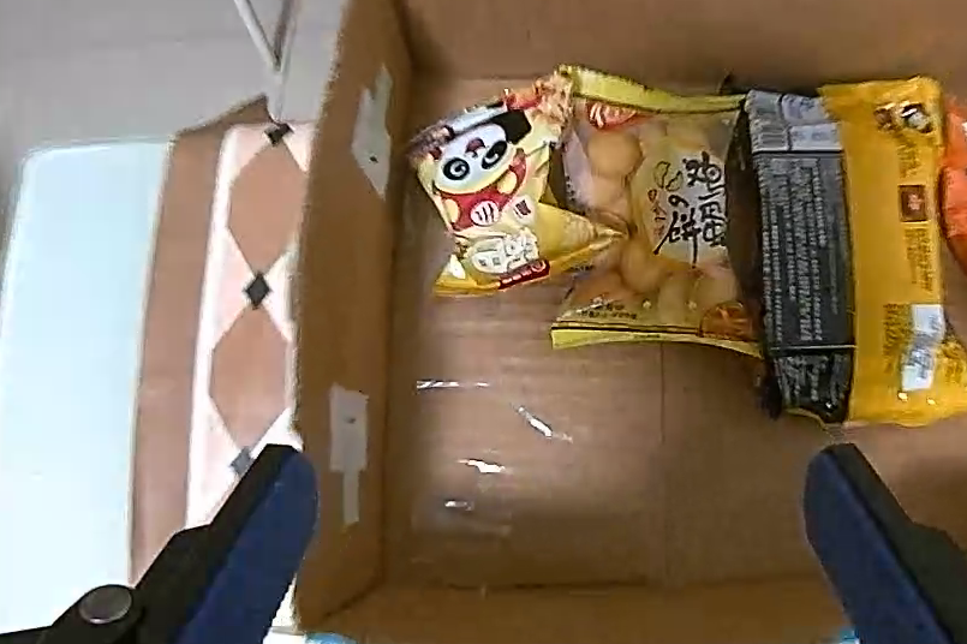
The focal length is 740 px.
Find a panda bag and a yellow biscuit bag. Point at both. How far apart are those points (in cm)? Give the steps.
Panda bag: pixel (481, 164), depth ≈ 28.8 cm
Yellow biscuit bag: pixel (642, 153), depth ≈ 29.1 cm
Difference in the image plane ≈ 6.4 cm
Depth difference = 29.1 − 28.8 = 0.3 cm
Straight-line distance = √(difference in the image plane² + depth difference²) = √(6.4² + 0.3²) = 6.4 cm
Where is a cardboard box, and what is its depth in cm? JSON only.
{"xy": [514, 494], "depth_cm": 29.1}
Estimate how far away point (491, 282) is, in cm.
29.7
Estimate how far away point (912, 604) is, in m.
0.07
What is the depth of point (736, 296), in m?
0.30
